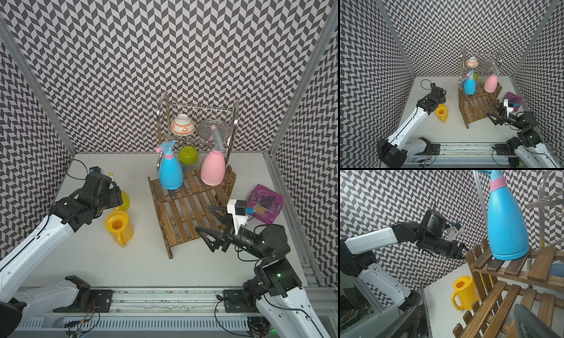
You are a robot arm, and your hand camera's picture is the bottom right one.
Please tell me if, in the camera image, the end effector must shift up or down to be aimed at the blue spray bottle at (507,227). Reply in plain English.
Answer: For the fingers to point right at the blue spray bottle at (507,227), the wrist-cam view says move up.
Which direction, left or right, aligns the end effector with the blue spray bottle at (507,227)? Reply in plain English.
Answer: Compared with the jaws, the blue spray bottle at (507,227) is off to the right.
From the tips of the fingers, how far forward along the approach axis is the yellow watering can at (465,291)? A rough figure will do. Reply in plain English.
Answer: Ignoring sideways offset, the yellow watering can at (465,291) is ahead of the fingertips along the approach axis by 10 inches.
